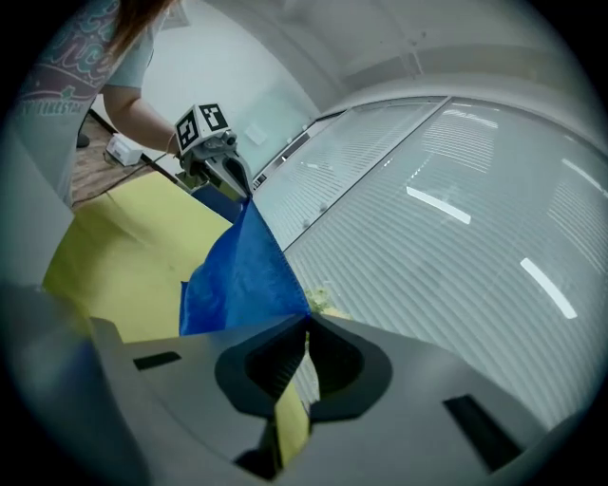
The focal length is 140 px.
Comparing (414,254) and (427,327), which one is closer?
(427,327)

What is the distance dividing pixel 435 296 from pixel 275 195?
105.7 cm

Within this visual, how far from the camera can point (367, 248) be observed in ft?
1.267

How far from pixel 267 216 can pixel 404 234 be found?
0.786 metres

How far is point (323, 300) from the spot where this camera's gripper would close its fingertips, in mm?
244

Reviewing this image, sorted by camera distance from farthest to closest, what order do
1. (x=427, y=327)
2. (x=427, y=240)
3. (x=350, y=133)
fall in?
(x=350, y=133) → (x=427, y=240) → (x=427, y=327)

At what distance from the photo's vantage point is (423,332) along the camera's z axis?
208mm

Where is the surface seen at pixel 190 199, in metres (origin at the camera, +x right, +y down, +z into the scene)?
(-0.502, -0.185, 0.508)

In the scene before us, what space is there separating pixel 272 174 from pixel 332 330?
5.342 ft

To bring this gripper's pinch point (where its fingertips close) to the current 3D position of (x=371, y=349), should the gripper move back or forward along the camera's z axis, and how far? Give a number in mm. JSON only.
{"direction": "back", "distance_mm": 53}

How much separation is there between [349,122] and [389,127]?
602 mm

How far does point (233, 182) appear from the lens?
22.5 centimetres

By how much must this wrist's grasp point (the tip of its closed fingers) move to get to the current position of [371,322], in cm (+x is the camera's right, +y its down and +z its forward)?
(15.5, 12.7, 17.6)

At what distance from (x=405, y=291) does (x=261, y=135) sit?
248.6cm

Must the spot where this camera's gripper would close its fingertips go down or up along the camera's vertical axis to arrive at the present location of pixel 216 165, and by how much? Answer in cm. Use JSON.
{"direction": "up", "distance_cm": 18.5}

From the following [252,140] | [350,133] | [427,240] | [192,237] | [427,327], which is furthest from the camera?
[252,140]

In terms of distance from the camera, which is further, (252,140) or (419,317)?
(252,140)

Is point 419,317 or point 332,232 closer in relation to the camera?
point 419,317

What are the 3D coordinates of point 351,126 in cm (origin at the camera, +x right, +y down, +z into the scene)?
(37.2, -96.8, 97.6)

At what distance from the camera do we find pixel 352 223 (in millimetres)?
462

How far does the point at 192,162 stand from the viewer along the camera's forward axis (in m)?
0.187

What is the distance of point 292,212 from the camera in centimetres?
73.9

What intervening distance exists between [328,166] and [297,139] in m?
1.766

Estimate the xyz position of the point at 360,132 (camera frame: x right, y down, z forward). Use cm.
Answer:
(37.3, -76.0, 81.0)

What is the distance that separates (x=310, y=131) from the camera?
6.532 feet

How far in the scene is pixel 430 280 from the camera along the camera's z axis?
0.811 feet

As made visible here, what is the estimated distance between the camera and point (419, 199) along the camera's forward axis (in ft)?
1.144
